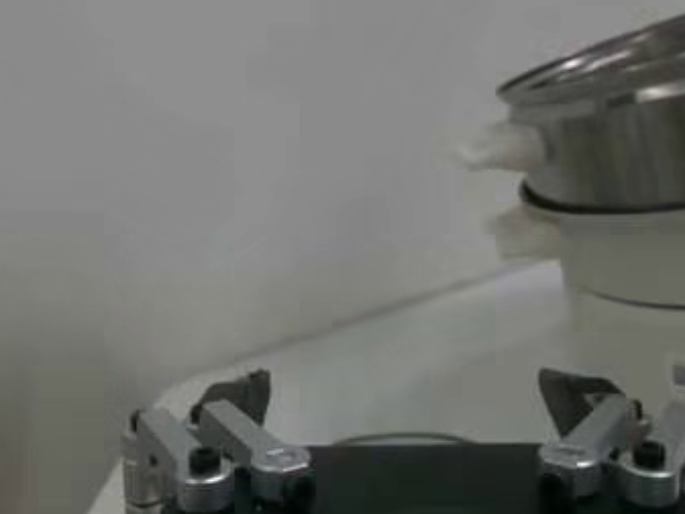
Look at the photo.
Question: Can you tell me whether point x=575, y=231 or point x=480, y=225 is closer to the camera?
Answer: point x=575, y=231

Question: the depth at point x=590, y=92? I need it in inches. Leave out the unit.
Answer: 13.2

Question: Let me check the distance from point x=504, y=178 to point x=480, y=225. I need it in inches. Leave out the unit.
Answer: 2.3

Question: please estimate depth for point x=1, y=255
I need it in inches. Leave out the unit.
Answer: 30.1

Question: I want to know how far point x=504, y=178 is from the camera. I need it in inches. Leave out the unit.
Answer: 28.5

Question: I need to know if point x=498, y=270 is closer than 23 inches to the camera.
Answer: no

